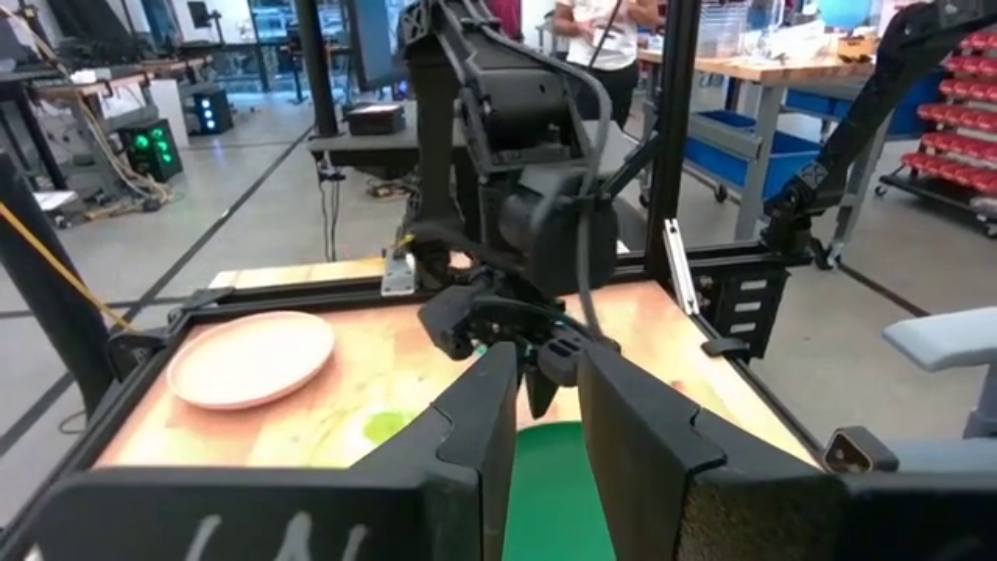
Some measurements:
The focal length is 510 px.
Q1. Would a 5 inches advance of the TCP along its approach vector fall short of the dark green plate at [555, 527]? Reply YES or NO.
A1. YES

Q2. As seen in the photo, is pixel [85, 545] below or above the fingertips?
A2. below

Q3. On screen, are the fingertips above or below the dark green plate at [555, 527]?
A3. above

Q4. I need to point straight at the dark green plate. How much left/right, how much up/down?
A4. right: 1.4 inches and down: 11.4 inches

